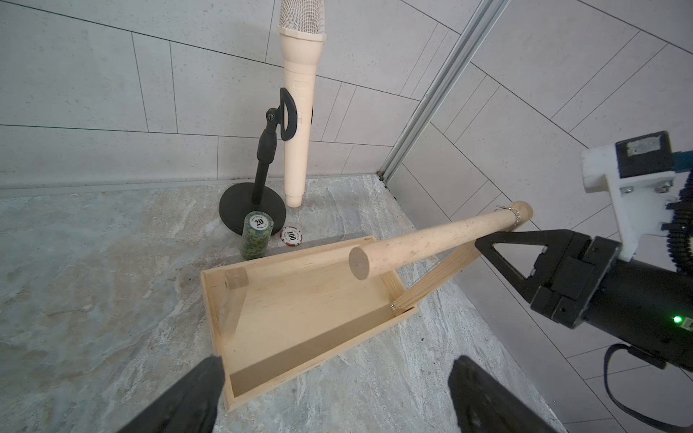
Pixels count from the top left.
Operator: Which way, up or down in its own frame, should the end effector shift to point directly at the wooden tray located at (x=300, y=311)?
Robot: Down.
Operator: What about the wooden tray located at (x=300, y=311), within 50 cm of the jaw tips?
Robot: Yes.
